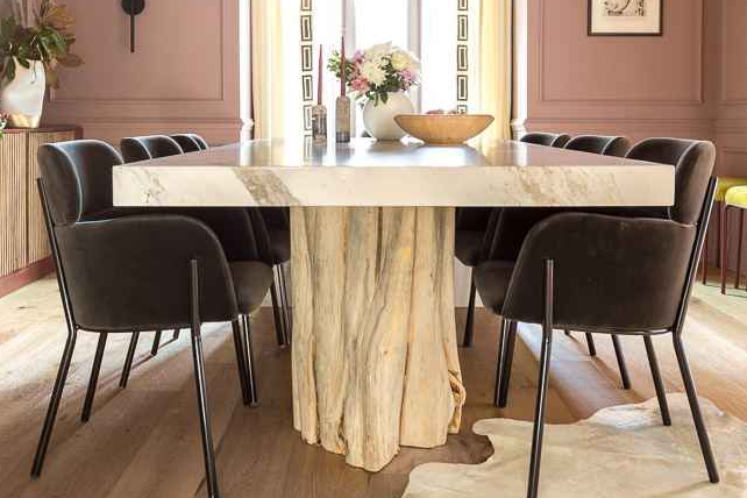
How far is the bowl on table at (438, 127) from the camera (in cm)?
268.0
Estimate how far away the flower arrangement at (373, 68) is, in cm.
310.7
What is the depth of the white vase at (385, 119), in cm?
320.9
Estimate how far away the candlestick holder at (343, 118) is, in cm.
327.5
